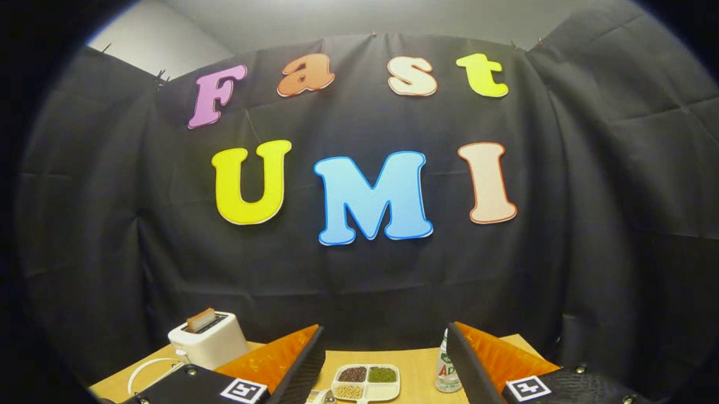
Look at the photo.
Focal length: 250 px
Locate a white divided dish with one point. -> <366, 384>
